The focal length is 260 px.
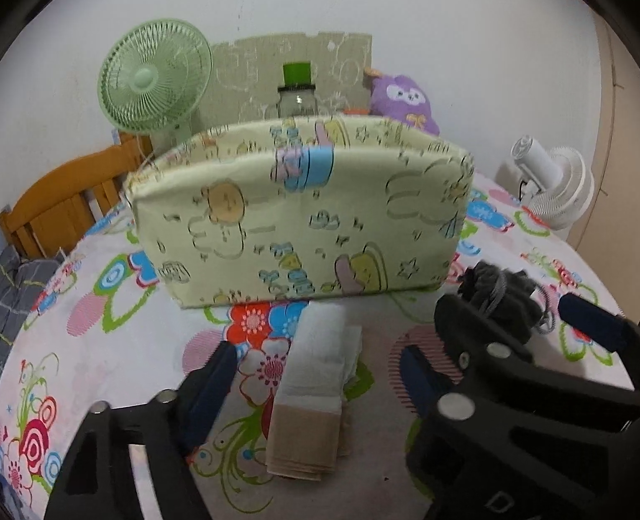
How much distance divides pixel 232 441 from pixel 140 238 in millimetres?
121

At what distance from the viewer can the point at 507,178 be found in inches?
26.69

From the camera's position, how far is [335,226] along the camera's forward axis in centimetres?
13.4

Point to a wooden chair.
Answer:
(63, 198)

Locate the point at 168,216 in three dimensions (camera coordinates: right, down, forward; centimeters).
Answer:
(-7.8, -2.4, 11.6)

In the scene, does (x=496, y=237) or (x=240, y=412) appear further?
(x=496, y=237)

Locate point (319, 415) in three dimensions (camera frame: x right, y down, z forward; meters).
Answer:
(0.000, 0.069, 0.099)

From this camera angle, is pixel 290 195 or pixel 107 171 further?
pixel 107 171

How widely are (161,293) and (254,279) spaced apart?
0.099m

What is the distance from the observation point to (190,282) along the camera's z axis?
0.146m

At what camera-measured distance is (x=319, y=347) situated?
5.02 inches

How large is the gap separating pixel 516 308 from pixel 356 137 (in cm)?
20.9

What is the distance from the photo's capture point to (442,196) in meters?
0.126

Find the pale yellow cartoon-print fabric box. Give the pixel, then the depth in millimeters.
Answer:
(298, 219), 129 millimeters

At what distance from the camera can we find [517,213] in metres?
0.281

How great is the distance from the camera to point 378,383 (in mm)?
123

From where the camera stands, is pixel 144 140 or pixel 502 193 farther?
pixel 144 140

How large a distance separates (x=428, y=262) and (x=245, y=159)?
0.122 metres

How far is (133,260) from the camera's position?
22.3cm
